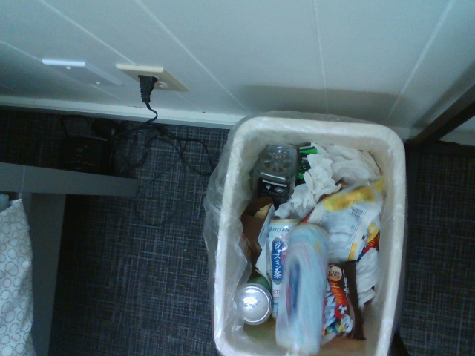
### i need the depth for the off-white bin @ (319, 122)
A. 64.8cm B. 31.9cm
A. 64.8cm

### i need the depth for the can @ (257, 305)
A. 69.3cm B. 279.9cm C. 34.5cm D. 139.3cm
A. 69.3cm

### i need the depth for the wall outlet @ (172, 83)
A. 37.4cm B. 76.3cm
B. 76.3cm

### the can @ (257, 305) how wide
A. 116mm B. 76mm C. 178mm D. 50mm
D. 50mm

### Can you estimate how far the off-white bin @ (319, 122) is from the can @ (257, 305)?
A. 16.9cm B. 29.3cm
B. 29.3cm

